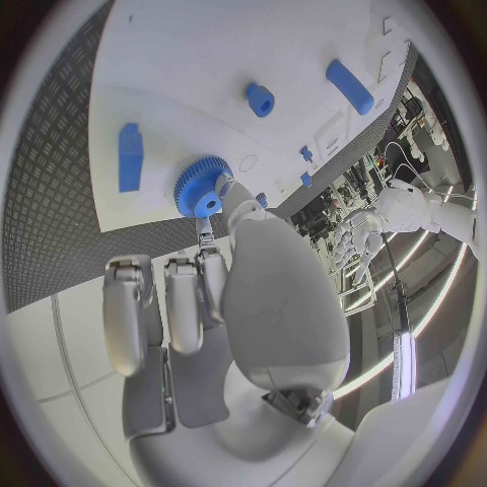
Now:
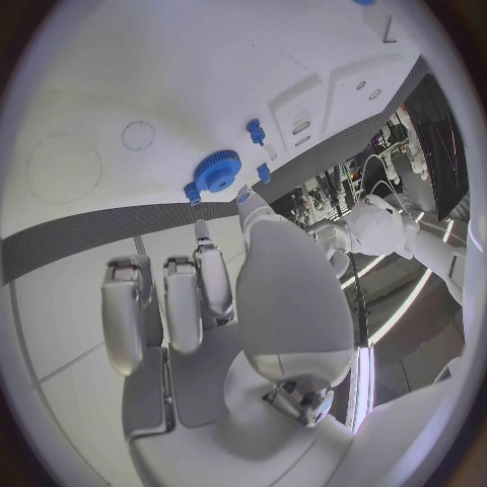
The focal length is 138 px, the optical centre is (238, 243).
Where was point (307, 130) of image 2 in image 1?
[336, 143]
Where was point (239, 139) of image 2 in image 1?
[293, 160]
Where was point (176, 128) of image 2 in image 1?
[265, 158]
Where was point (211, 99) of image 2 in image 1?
[287, 140]
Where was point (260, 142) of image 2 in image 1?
[309, 160]
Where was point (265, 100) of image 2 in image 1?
[312, 134]
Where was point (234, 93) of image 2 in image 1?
[298, 135]
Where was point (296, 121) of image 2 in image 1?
[329, 140]
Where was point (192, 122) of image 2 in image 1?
[274, 153]
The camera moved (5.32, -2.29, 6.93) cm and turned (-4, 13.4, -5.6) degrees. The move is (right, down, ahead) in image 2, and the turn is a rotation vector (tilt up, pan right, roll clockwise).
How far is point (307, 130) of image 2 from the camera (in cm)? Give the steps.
Same point in image 1: (336, 143)
Lens distortion: too large to triangulate
Estimated depth ≈ 15.2 cm
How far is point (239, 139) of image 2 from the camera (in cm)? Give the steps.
Same point in image 1: (293, 160)
Lens distortion: too large to triangulate
Estimated depth ≈ 13.5 cm
